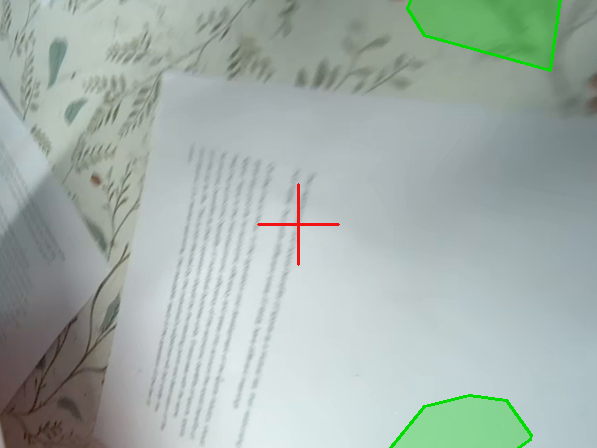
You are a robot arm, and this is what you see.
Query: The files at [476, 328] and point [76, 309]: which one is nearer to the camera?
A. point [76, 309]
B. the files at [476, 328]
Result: B
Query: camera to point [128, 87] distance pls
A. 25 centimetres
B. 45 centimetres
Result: A
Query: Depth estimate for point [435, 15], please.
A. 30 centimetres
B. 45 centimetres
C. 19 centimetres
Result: C
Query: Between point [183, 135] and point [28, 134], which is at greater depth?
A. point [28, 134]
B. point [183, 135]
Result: A
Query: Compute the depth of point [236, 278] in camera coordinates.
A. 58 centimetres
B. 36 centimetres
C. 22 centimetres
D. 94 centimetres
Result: C
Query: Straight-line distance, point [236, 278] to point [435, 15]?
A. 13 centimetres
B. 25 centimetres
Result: A
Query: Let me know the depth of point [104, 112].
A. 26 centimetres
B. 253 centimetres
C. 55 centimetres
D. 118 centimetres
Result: A
